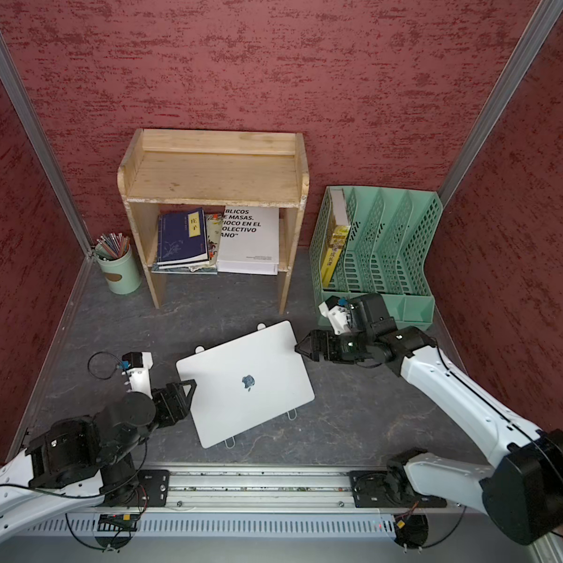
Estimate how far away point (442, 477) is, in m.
0.562
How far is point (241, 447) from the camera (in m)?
0.814
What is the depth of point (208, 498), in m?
0.748
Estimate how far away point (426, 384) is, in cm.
53.1
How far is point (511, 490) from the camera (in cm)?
41.2
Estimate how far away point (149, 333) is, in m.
1.010
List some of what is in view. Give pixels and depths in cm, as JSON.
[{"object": "yellow book", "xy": [328, 273], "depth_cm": 106.5}, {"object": "metal base rail", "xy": [151, 501], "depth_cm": 73.5}, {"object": "green pencil cup", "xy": [126, 280], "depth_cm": 106.7}]
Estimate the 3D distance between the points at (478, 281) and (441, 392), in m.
0.593
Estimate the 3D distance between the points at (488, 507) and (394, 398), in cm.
45.1
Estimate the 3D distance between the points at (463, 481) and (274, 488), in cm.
39.9
